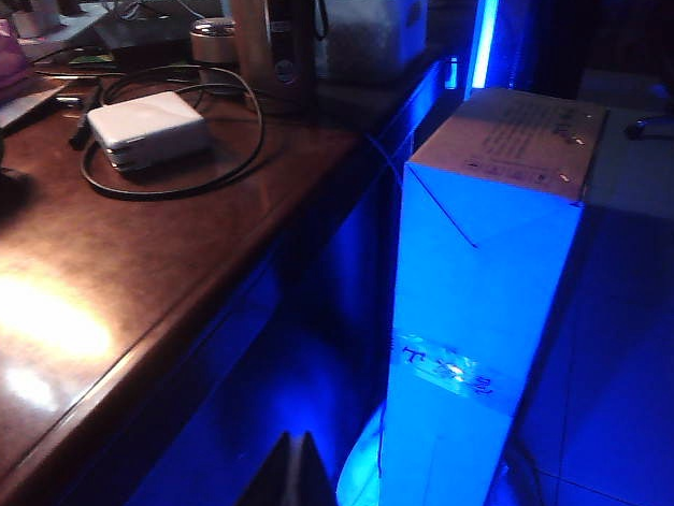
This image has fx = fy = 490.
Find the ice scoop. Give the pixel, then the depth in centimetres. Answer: I can't see the ice scoop here.
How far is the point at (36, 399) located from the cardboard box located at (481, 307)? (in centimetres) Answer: Around 28 cm.
